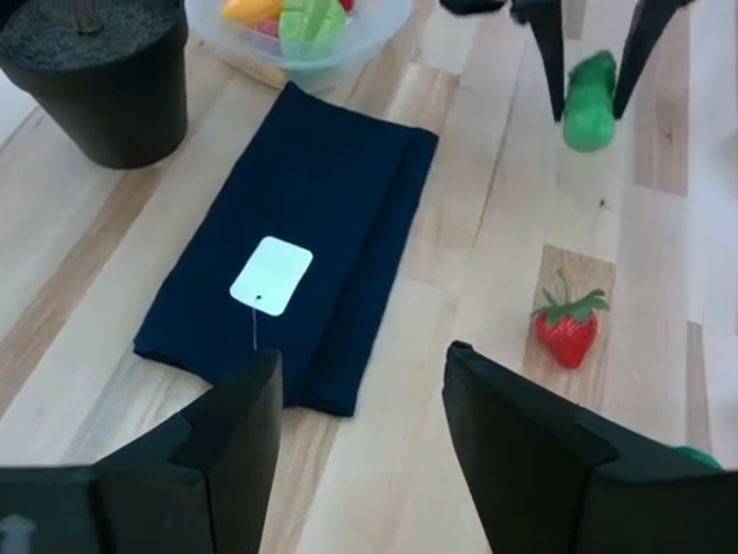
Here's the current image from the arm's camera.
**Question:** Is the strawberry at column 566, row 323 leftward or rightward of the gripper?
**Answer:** right

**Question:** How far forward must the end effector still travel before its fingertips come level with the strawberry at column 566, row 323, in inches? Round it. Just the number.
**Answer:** 6

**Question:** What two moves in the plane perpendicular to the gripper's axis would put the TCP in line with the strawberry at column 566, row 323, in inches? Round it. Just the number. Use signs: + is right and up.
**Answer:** (5, -2)

